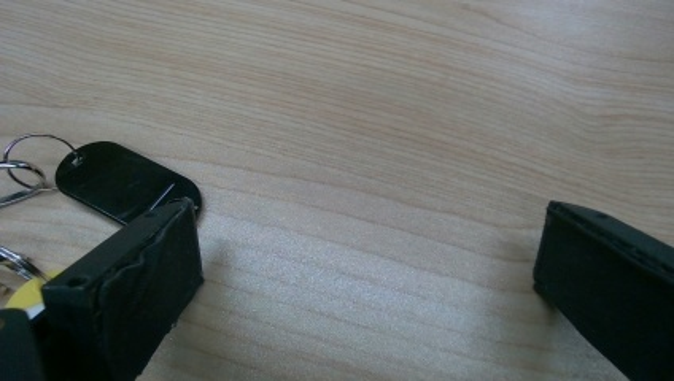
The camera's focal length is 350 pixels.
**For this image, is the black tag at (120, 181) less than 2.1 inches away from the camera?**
no

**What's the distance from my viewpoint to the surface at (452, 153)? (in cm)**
11.3 centimetres

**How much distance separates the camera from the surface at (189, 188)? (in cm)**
10.4 centimetres

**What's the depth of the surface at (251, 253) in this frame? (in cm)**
9.8 centimetres

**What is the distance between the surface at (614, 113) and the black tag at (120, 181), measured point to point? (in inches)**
6.5 inches

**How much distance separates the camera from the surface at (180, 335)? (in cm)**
8.8 centimetres

